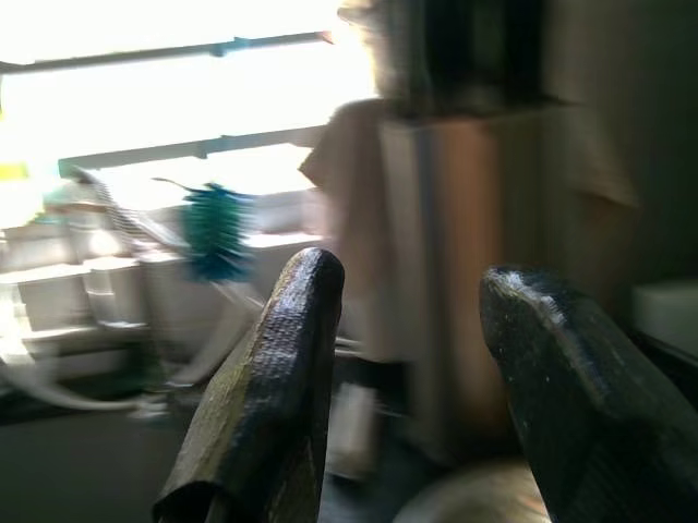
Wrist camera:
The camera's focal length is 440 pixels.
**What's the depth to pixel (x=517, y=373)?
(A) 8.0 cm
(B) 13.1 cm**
(A)

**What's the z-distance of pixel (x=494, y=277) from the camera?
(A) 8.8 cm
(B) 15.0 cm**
(A)

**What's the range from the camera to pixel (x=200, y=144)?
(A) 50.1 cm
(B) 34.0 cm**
(A)

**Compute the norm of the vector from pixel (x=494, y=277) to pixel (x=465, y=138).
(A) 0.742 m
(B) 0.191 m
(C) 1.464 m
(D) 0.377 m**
(B)

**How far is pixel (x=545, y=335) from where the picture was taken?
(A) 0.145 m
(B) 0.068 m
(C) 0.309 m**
(B)

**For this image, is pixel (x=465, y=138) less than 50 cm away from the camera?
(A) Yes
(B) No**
(A)

